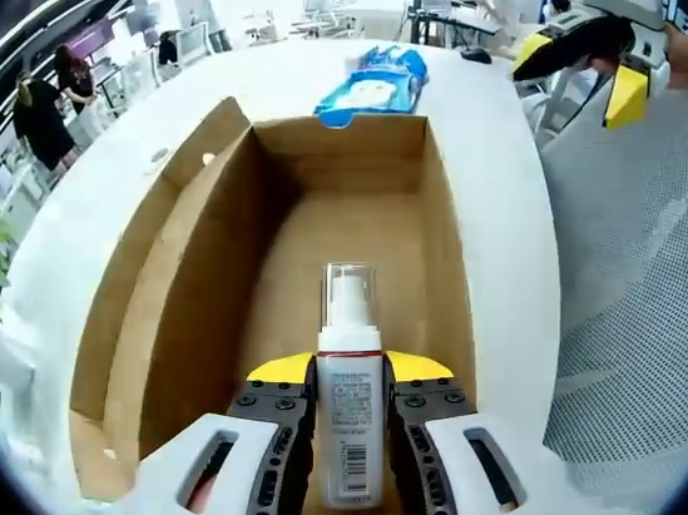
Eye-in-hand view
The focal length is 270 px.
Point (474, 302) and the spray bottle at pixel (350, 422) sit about 6 inches from each other.
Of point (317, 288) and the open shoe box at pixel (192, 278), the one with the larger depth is point (317, 288).
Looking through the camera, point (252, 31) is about 114 inches away.
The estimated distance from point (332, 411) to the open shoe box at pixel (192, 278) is 4 inches.
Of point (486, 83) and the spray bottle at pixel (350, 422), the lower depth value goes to the spray bottle at pixel (350, 422).
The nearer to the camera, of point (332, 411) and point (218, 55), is point (332, 411).
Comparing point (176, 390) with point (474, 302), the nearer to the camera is point (176, 390).
